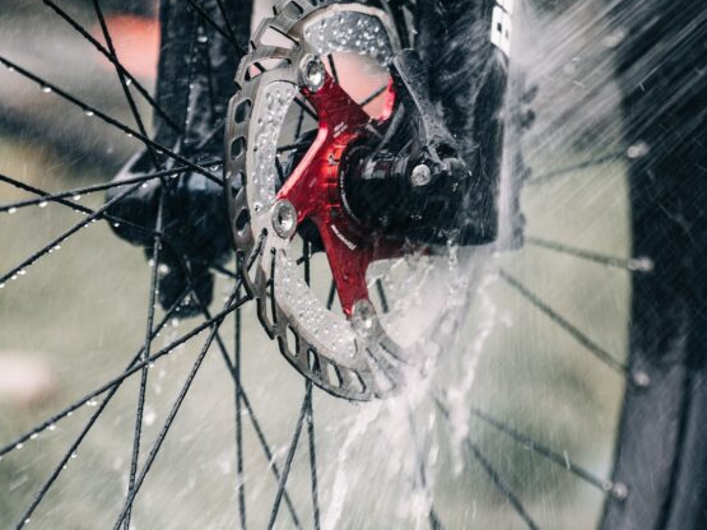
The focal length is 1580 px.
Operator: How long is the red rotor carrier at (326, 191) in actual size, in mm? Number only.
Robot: 103
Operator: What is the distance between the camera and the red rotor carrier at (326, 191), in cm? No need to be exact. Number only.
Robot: 66
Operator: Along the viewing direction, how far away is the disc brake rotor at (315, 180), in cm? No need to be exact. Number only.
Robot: 66
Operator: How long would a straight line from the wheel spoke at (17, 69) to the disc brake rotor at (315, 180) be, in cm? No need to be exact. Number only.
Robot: 14
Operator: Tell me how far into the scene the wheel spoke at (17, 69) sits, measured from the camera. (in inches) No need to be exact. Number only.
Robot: 27
